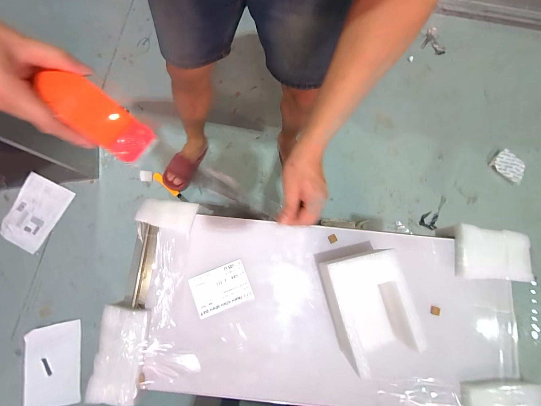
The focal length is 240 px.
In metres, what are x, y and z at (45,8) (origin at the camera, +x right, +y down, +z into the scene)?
(-1.121, -0.969, 1.201)

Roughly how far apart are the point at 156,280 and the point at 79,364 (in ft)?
2.71

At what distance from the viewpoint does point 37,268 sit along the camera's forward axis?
1001 mm

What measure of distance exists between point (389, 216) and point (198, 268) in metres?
0.86

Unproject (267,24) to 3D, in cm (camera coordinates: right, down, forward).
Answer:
(-0.5, -36.3, 49.1)

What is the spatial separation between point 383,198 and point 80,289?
4.348 ft

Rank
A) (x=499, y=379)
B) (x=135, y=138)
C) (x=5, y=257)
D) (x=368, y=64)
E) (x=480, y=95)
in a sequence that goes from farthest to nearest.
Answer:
(x=480, y=95)
(x=5, y=257)
(x=499, y=379)
(x=135, y=138)
(x=368, y=64)

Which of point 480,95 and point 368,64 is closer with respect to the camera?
point 368,64

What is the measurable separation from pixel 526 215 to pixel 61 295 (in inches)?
75.64

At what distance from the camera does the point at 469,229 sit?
1.472ft

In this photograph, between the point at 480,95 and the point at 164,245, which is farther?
the point at 480,95

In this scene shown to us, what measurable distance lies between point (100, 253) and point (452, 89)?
1.78 metres

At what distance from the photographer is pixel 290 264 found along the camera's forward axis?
0.47 m

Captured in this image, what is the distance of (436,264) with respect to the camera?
45.3 cm

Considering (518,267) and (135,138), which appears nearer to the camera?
(135,138)

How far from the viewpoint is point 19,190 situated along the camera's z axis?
1.04 meters

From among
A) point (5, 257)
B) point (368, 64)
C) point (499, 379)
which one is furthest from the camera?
point (5, 257)

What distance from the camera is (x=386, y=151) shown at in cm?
109.7

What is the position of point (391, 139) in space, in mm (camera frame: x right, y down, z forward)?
(554, -290, 1103)

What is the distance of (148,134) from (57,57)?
0.13 meters

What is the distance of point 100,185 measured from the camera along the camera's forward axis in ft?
3.50

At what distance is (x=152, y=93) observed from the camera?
1.19 metres

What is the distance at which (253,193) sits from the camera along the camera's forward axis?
1052mm
